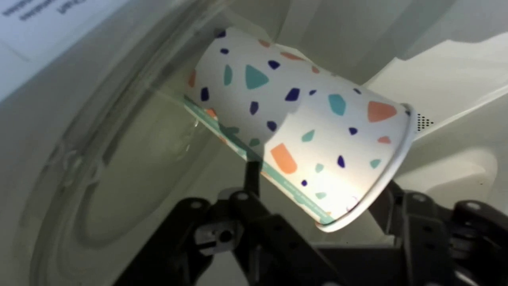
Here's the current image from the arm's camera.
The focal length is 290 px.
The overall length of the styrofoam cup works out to 0.12 m.
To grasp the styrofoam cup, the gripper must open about 0.07 m.
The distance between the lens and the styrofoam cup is 0.14 m.
